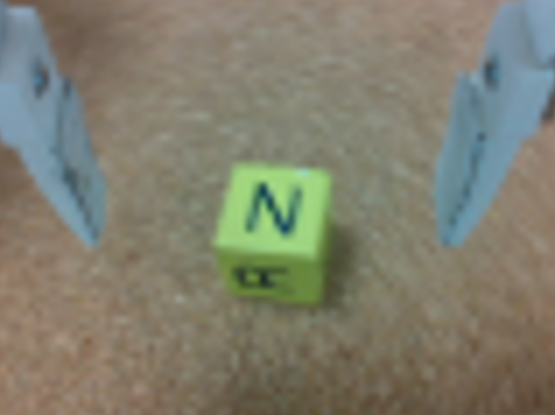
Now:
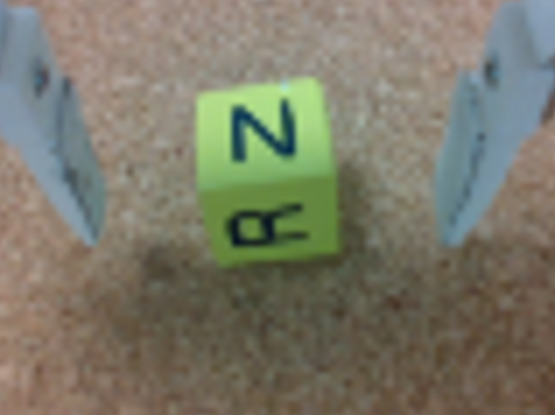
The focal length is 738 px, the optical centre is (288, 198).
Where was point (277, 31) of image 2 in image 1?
[326, 94]
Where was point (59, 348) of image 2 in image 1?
[102, 329]
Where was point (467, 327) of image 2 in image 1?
[393, 386]
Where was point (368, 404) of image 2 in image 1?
out of view
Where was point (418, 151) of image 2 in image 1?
[404, 231]
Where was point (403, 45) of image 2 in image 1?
[424, 131]
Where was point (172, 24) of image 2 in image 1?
[244, 69]
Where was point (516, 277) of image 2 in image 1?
[443, 356]
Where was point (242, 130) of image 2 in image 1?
[260, 204]
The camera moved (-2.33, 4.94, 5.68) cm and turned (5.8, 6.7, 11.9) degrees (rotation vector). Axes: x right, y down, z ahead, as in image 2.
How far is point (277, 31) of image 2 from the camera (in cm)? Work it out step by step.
Same point in image 1: (326, 94)
Lens distortion: small
Without the rotation = (326, 94) rotated by (-5.8, -6.7, -11.9) degrees = (226, 172)
Parallax in y = 172 − 31 = 141 px
Pixels from centre = 172 − 198 = -26 px
Depth = (focal length × move down − pixels from centre × move ahead) ÷ parallax = (738 × 4.94 − (-26) × 5.68) ÷ 141 = (3645.72 − (-147.68)) ÷ 141 = 3793.4 ÷ 141 = 26.9 cm
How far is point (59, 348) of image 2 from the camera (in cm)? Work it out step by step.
Same point in image 1: (102, 329)
Lens distortion: small
Without the rotation = (102, 329) rotated by (-5.8, -6.7, -11.9) degrees = (43, 461)
Parallax in y = 461 − 348 = 113 px
Pixels from centre = 461 − 198 = 263 px
Depth = (focal length × move down − pixels from centre × move ahead) ÷ parallax = (738 × 4.94 − 263 × 5.68) ÷ 113 = (3645.72 − 1493.84) ÷ 113 = 2151.88 ÷ 113 = 19.0 cm
